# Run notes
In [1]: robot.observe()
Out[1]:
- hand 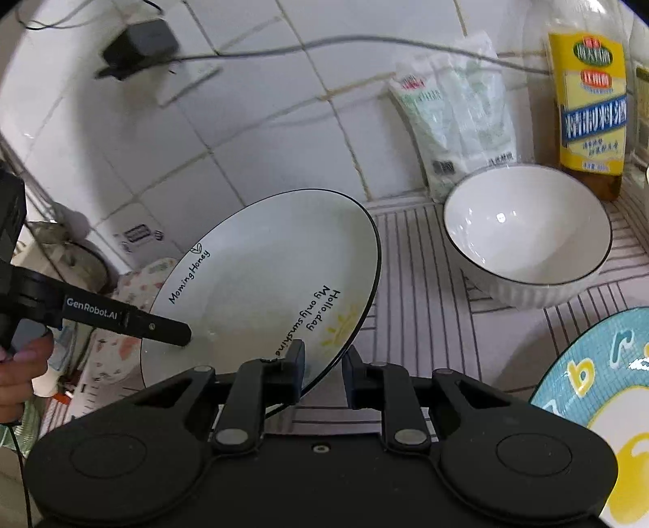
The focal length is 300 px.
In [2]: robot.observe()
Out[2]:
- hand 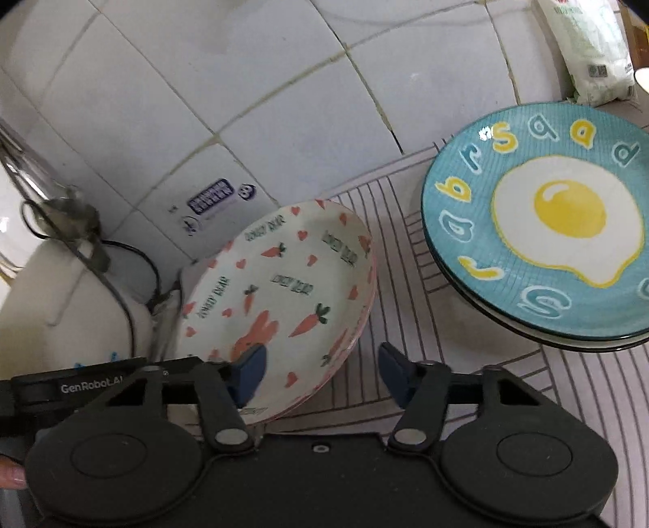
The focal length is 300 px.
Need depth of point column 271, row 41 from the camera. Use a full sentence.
In this image, the depth of point column 271, row 41 is roughly 22.2 centimetres.
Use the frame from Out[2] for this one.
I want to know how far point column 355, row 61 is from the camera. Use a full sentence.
The camera's distance to point column 355, row 61 comes out to 24.3 centimetres.
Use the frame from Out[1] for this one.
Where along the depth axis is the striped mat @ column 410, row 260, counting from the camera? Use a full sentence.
The striped mat @ column 410, row 260 has a depth from the camera of 25.4 centimetres.
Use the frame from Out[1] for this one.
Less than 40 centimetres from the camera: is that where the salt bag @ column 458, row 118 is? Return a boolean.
true
